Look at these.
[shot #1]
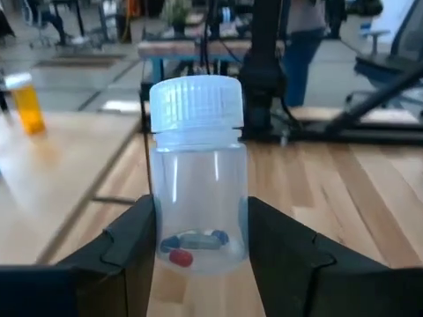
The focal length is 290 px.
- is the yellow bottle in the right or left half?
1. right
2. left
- 2. left
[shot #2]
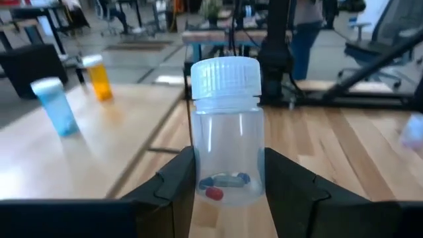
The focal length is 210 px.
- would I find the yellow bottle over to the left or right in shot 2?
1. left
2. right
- 1. left
